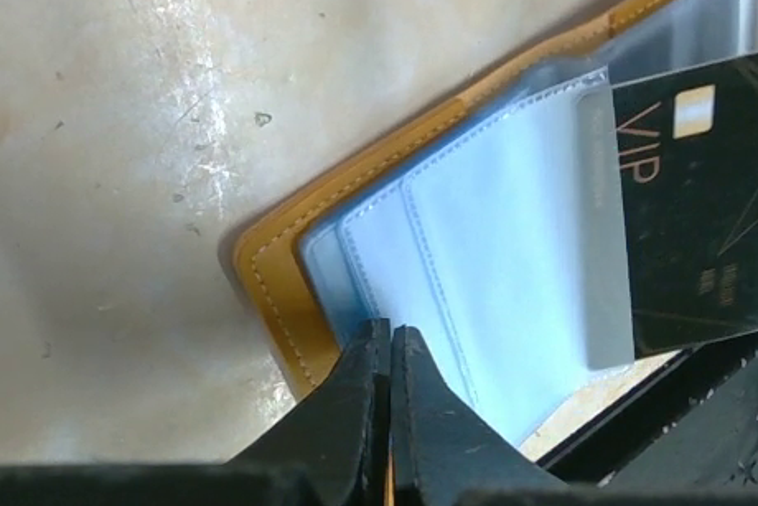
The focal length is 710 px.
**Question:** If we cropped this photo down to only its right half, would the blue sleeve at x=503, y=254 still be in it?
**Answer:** yes

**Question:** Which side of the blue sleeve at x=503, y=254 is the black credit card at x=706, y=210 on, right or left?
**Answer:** right

